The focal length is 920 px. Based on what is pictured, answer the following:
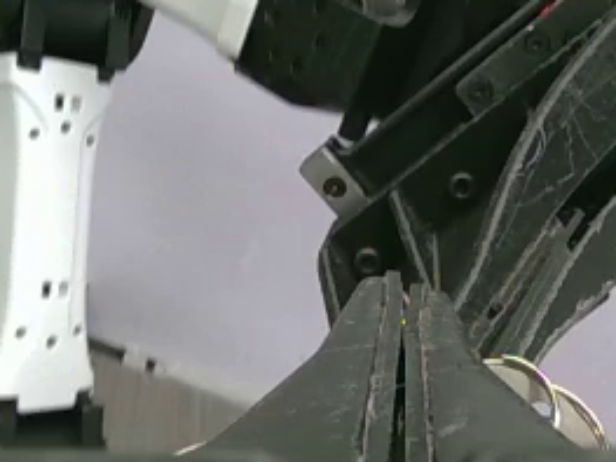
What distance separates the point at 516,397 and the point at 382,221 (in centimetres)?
13.4

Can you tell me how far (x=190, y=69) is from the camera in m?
0.754

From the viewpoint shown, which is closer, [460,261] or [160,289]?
[460,261]

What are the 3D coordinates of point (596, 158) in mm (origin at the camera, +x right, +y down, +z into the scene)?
(66, -17, 203)

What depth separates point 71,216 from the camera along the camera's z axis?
0.533 metres

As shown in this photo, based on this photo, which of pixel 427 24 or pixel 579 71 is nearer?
pixel 579 71

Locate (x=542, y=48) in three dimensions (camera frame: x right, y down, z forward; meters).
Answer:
(0.057, -0.045, 0.218)

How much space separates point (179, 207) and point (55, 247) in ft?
0.987

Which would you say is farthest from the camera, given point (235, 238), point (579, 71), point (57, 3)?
point (235, 238)

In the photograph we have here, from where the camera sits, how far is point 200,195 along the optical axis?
2.684 feet

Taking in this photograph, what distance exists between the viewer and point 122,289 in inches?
34.30

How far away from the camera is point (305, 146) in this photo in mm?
792

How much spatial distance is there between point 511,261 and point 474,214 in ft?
0.119

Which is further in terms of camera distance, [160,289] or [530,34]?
[160,289]

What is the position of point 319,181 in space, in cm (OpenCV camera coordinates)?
(0.4, -1.3, 24.1)

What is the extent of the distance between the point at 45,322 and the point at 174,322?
1.198 ft

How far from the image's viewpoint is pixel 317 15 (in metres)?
0.348

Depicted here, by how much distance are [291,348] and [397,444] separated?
0.827m

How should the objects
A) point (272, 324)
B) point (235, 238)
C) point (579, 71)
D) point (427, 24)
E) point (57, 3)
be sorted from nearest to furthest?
1. point (579, 71)
2. point (427, 24)
3. point (57, 3)
4. point (235, 238)
5. point (272, 324)

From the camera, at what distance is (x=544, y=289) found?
188 millimetres

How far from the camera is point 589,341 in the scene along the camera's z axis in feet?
3.053

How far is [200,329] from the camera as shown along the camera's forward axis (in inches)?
35.33
